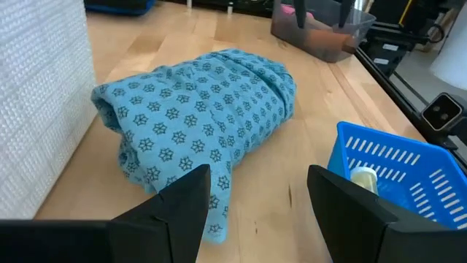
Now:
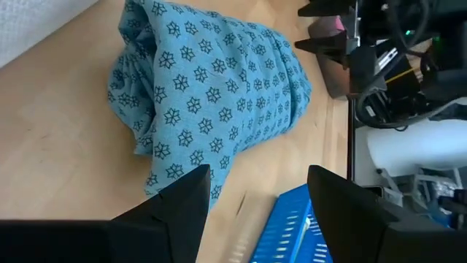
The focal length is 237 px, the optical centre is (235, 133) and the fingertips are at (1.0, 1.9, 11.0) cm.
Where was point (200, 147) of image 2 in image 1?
[184, 154]
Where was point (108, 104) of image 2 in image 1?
[128, 180]
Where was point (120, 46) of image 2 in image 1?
[118, 139]
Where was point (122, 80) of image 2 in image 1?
[126, 157]
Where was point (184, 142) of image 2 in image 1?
[167, 158]
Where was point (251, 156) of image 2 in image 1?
[276, 151]
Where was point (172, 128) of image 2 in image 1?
[150, 152]
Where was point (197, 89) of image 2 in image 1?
[156, 117]
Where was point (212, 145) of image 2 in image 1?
[194, 148]
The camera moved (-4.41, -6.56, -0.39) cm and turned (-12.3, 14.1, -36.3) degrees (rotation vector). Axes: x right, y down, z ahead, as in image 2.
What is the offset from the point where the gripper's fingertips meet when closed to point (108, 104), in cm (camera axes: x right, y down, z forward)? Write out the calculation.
In image 1: (128, 180)
Lens distortion: small
Without the rotation = (128, 180) rotated by (12.3, -14.1, 36.3) degrees = (57, 30)
Disparity in y = 30 − 104 = -74 px
Pixels from centre = 30 − 133 = -103 px
Depth = (focal length × move down − pixels from centre × move ahead) ÷ disparity = (237 × (-6.56) − (-103) × (-0.39)) ÷ (-74) = (-1554.72 − 40.17) ÷ (-74) = -1594.89 ÷ (-74) = 21.6 cm
Right of the camera ≈ -11.8 cm
Down from the camera ≈ -2.6 cm
From the fingertips = (right, down, depth) − fingertips = (-11.8, -2.6, 21.6) − (1.0, 1.9, 11.0) = (-12.8, -4.5, 10.6) cm
Would the fingertips close on that exact spot? no
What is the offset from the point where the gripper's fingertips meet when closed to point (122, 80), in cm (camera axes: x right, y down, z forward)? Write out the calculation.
In image 1: (126, 157)
Lens distortion: small
Without the rotation = (126, 157) rotated by (12.3, -14.1, 36.3) degrees = (69, 5)
Disparity in y = 5 − 80 = -75 px
Pixels from centre = 5 − 133 = -128 px
Depth = (focal length × move down − pixels from centre × move ahead) ÷ disparity = (237 × (-6.56) − (-128) × (-0.39)) ÷ (-75) = (-1554.72 − 49.92) ÷ (-75) = -1604.64 ÷ (-75) = 21.4 cm
Right of the camera = (x − centre x) × depth ÷ focal length = (122 − 235) × 21.4 ÷ 237 = -10.2 cm
Down from the camera = (y − centre y) × depth ÷ focal length = (80 − 133) × 21.4 ÷ 237 = -4.8 cm
From the fingertips = (right, down, depth) − fingertips = (-10.2, -4.8, 21.4) − (1.0, 1.9, 11.0) = (-11.2, -6.7, 10.4) cm
Would the fingertips close on that exact spot? no
